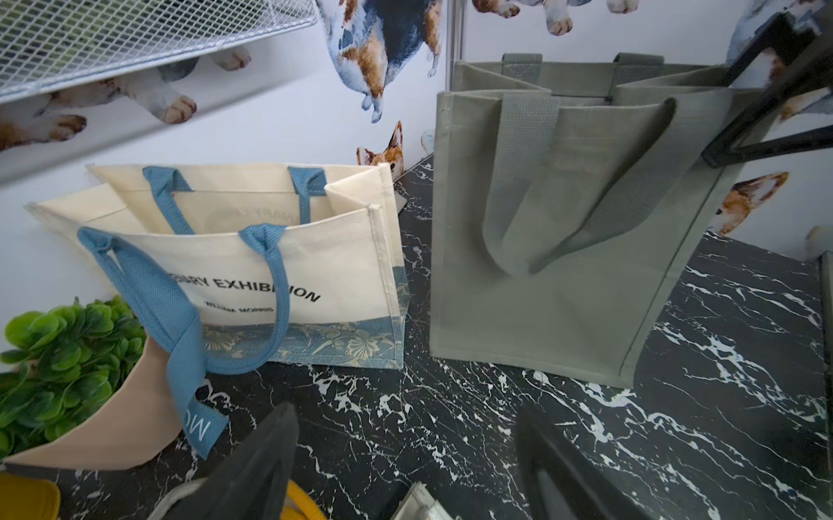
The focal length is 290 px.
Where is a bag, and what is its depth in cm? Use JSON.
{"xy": [579, 196], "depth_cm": 24.6}
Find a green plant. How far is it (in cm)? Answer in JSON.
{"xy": [76, 354], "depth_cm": 25.9}
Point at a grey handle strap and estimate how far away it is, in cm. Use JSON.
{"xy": [634, 196], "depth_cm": 23.2}
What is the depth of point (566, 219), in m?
0.260
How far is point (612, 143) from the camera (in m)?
0.217
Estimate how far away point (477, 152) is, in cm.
24.6
